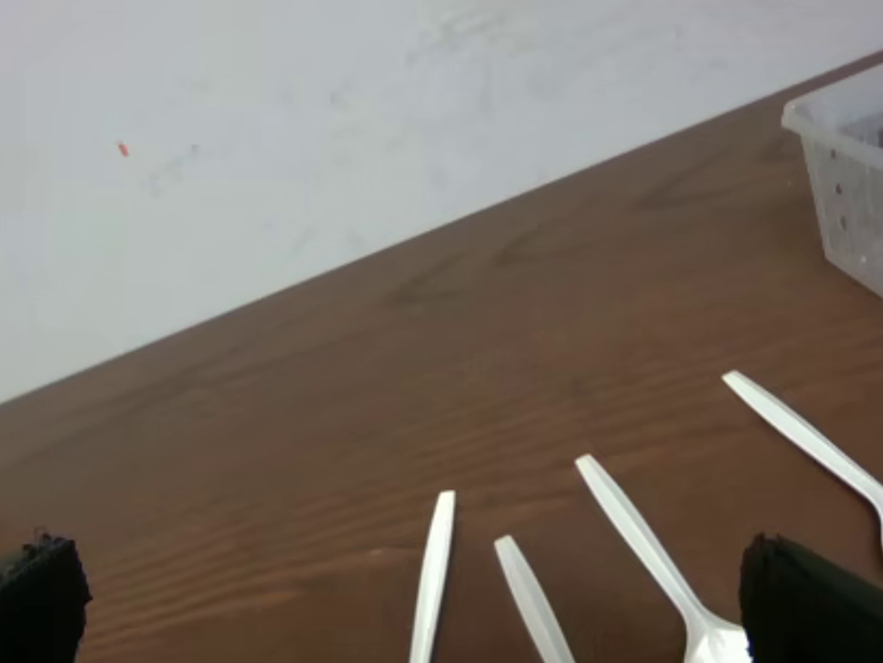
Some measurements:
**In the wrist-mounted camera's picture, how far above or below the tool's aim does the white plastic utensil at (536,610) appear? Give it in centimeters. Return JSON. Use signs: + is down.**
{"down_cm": 14.7}

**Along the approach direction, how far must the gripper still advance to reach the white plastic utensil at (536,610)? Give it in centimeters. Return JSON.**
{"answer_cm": 12.6}

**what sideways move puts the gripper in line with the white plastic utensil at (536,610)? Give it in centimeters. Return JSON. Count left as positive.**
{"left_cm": -5.2}

